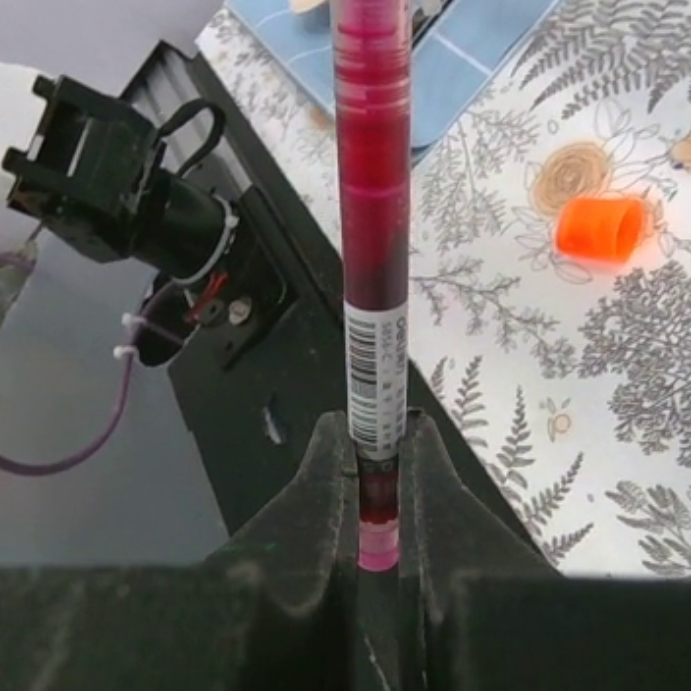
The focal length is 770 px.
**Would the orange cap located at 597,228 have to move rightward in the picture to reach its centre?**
no

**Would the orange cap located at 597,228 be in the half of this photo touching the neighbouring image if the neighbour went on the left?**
no

